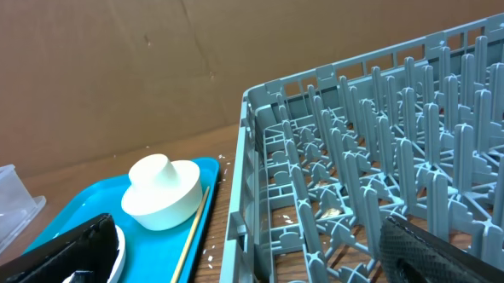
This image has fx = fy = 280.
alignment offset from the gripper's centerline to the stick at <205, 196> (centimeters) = 6.5 to the left / 19.3 down
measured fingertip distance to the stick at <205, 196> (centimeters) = 33.1
